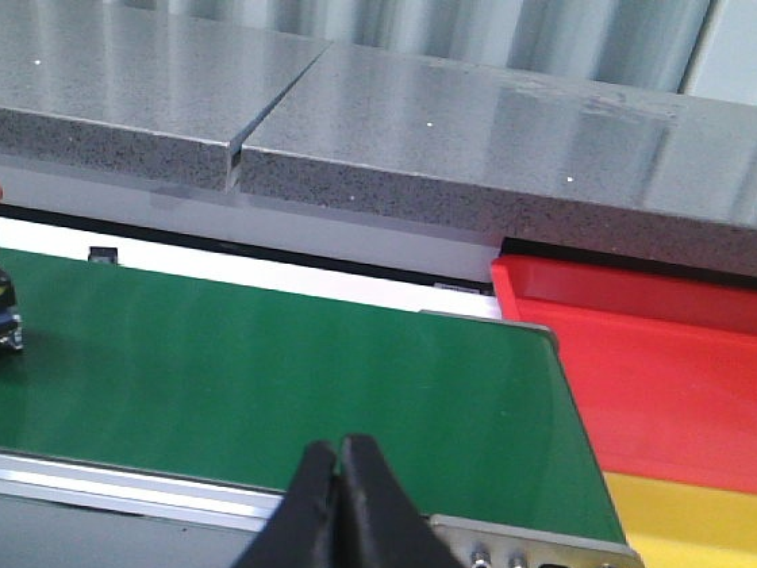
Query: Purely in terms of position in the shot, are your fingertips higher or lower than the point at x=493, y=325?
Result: lower
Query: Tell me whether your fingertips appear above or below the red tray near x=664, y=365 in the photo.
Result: below
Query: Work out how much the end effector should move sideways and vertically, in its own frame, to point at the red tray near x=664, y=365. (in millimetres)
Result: right by 233, down by 139
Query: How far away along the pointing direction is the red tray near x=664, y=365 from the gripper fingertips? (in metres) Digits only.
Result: 0.346
